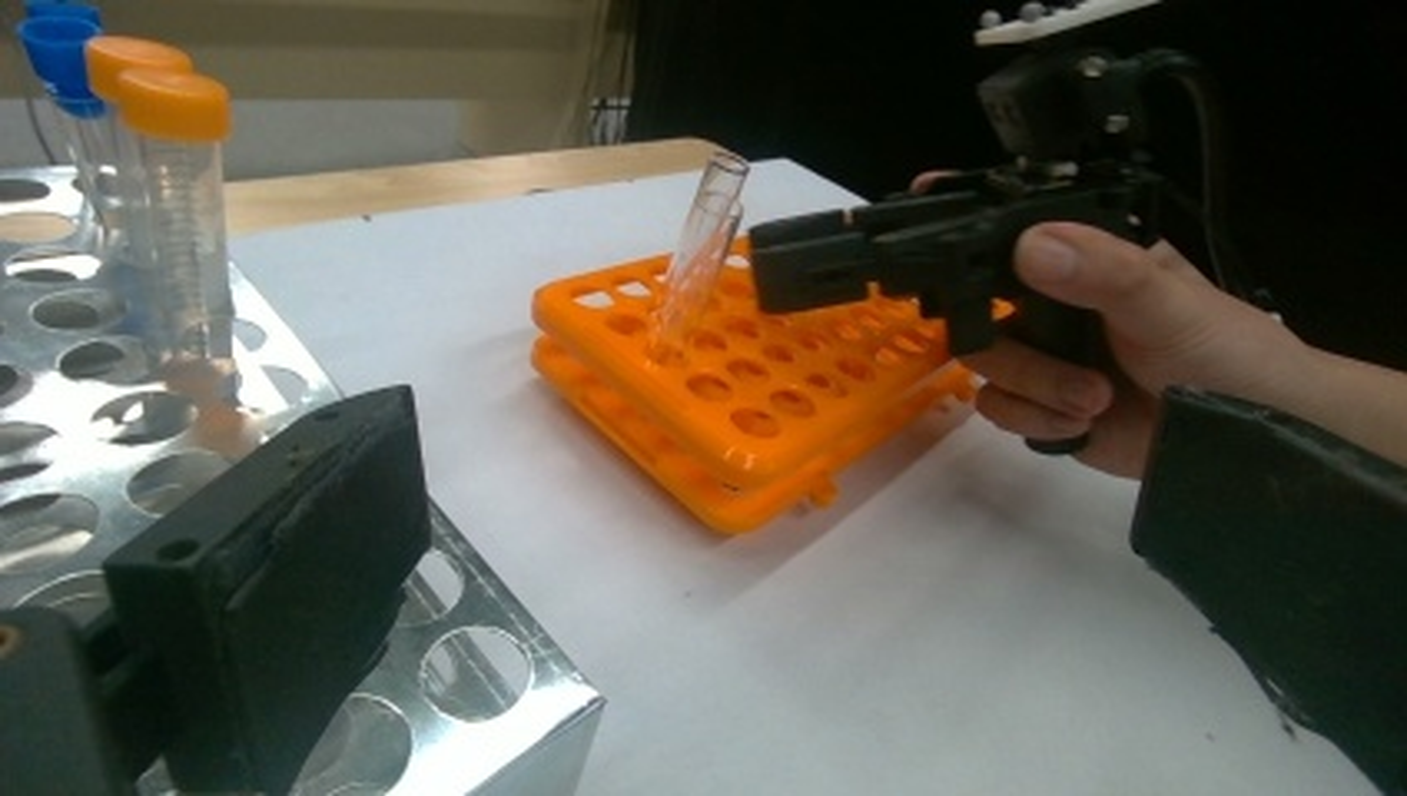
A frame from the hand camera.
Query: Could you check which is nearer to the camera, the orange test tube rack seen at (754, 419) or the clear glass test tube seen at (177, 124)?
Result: The clear glass test tube
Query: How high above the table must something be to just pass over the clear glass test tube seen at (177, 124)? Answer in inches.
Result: 5.0 inches
